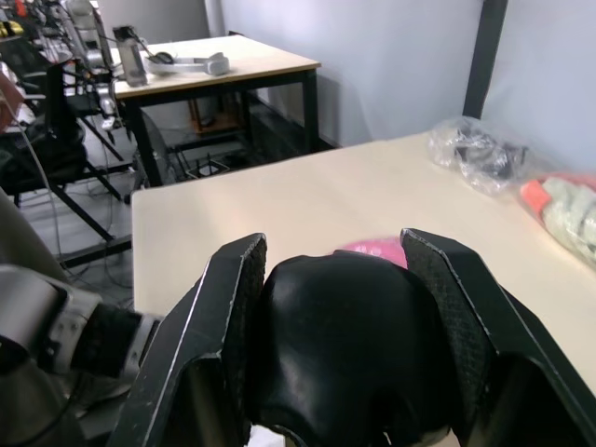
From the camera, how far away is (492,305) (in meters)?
0.063

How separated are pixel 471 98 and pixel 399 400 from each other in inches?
40.89

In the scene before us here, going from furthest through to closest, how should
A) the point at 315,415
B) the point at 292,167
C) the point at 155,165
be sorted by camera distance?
1. the point at 155,165
2. the point at 292,167
3. the point at 315,415

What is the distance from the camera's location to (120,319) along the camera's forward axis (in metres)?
0.310

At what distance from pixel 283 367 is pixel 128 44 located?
4.592 feet

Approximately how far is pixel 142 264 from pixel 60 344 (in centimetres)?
26.7

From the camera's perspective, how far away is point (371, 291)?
0.076 metres

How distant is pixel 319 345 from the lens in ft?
0.222

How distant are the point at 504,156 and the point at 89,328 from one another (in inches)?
25.98

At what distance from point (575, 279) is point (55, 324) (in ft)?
1.938

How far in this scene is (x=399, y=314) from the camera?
0.073 meters

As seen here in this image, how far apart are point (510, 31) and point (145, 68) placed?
1.180 metres

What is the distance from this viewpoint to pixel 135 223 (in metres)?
0.650

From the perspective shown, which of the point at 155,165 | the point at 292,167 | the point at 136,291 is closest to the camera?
the point at 136,291

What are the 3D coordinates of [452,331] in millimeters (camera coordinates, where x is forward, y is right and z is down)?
(69, 29, 21)

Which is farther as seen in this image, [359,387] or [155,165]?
[155,165]

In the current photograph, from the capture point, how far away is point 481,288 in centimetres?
6.6

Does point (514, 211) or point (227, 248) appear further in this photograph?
point (514, 211)

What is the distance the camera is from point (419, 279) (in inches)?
3.27

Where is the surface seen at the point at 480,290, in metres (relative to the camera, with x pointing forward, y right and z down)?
(0.065, 0.033, 0.012)

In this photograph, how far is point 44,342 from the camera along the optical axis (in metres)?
0.287

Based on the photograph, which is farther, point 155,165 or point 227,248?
point 155,165

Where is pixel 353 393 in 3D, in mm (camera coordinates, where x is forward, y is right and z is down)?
(62, 9, 29)
